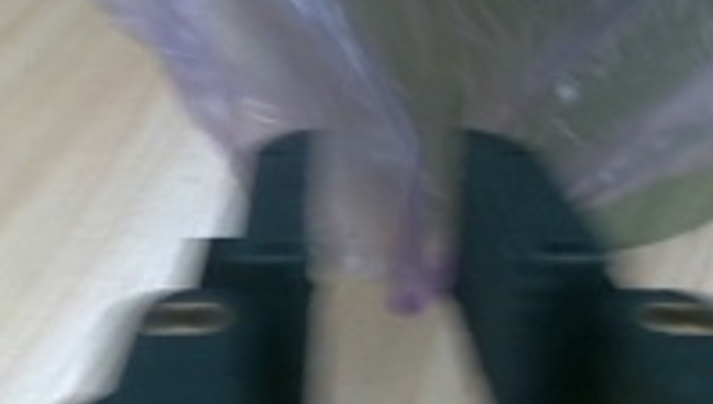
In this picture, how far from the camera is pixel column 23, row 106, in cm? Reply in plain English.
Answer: Pixel column 23, row 106 appears at a camera distance of 23.8cm.
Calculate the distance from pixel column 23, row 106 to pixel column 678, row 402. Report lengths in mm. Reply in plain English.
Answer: The 3D distance between pixel column 23, row 106 and pixel column 678, row 402 comes to 222mm.
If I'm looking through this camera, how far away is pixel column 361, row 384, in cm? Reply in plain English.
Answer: From the viewpoint of this photo, pixel column 361, row 384 is 18.1cm away.
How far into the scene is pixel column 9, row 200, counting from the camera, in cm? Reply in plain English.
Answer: From the lens, pixel column 9, row 200 is about 22.0cm away.
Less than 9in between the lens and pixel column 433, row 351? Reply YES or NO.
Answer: YES
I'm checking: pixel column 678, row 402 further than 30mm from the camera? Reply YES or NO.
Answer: YES
